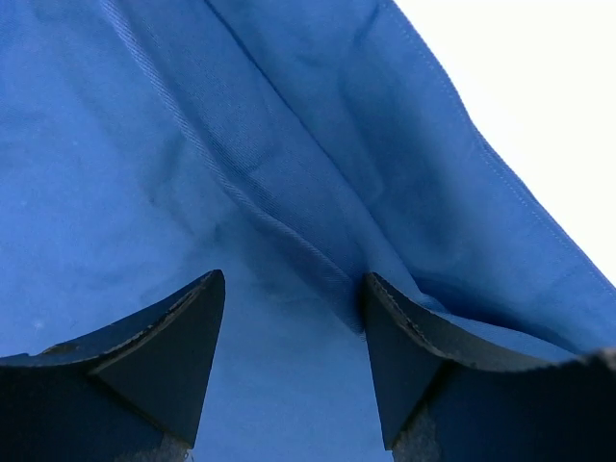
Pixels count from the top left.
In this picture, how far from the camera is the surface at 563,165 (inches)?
5.8 inches
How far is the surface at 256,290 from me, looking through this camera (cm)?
17.4 centimeters
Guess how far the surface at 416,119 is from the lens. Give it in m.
0.141 meters
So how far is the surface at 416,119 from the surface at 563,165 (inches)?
2.4 inches
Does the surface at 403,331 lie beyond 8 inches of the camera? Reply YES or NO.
NO
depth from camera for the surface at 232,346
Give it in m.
0.187 meters
